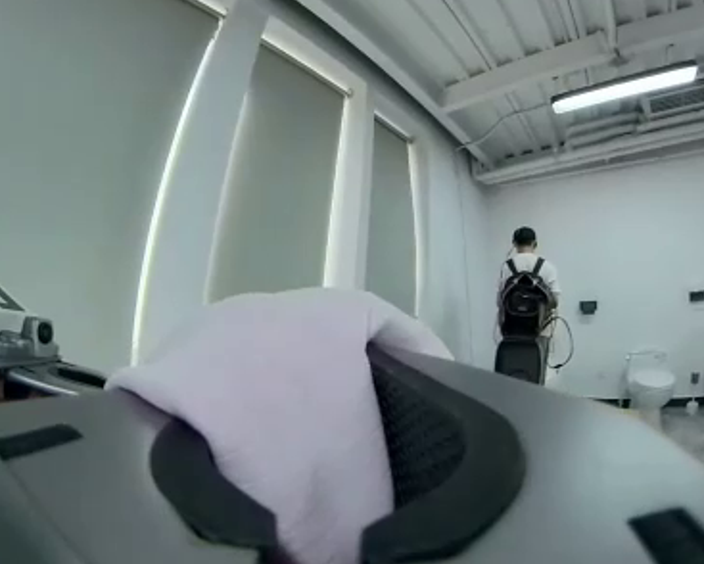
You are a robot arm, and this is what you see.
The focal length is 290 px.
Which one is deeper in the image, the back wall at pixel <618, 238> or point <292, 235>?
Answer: back wall at pixel <618, 238>
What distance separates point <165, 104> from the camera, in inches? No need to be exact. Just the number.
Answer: 40
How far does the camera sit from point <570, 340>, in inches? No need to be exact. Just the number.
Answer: 102
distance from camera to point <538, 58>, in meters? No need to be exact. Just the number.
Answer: 1.50
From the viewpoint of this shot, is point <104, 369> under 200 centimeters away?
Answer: yep
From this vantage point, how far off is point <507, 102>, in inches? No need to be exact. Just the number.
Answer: 84
